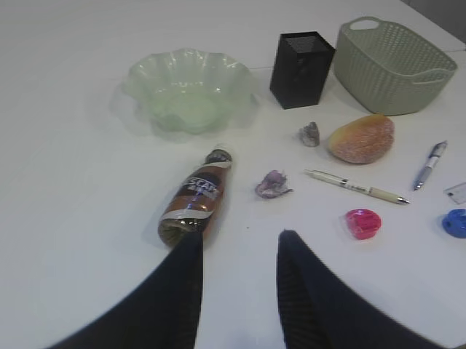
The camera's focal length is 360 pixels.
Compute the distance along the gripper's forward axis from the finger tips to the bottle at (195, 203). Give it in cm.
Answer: 25.9 centimeters.
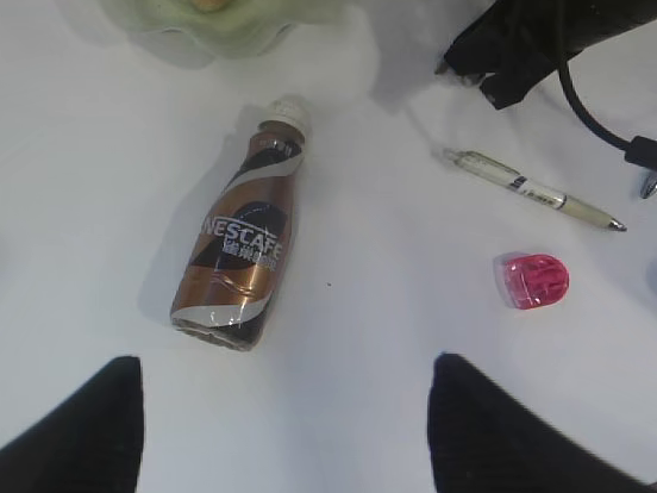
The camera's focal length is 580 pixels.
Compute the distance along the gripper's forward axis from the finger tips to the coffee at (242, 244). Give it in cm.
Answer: 22.4 centimeters.
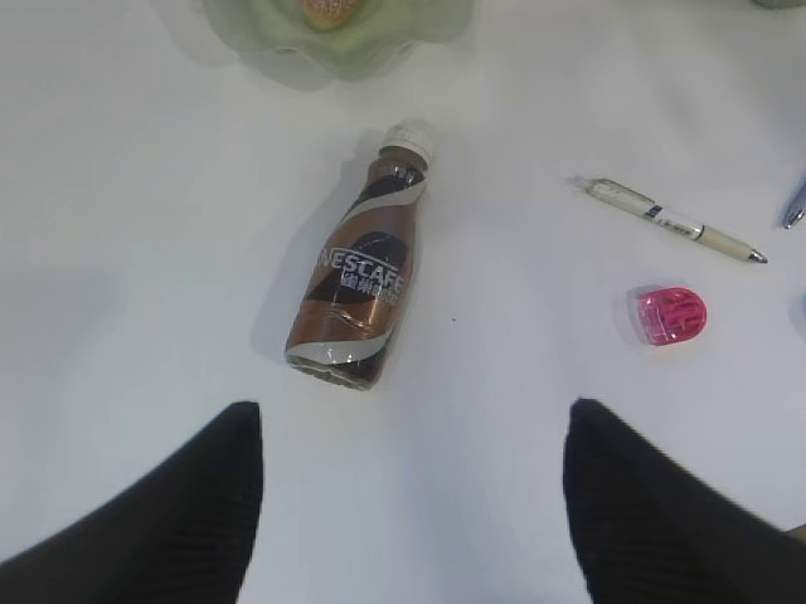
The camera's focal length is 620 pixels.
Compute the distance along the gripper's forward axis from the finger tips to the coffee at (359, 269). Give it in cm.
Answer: 22.7 centimeters.
